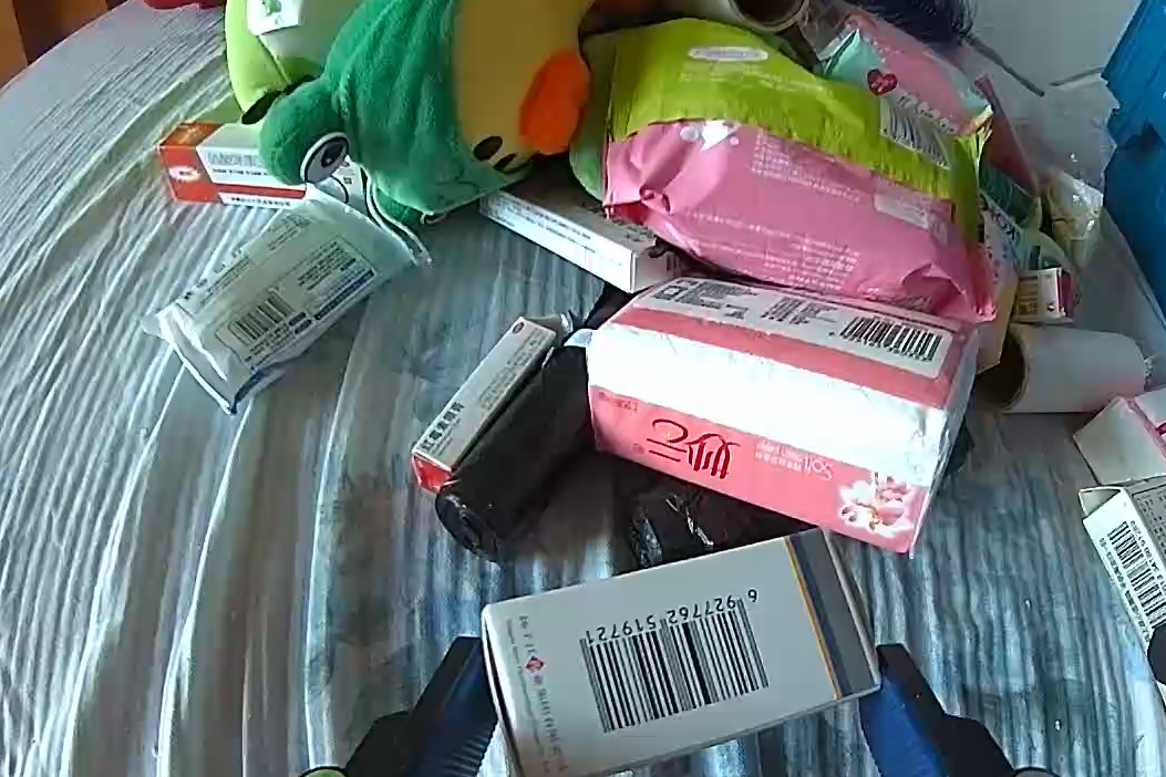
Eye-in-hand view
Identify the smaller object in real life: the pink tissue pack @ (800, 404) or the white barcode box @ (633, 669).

the white barcode box

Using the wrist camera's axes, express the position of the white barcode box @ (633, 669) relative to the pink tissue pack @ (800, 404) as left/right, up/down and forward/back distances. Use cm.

left: 4.3 centimetres, down: 5.0 centimetres, back: 9.4 centimetres

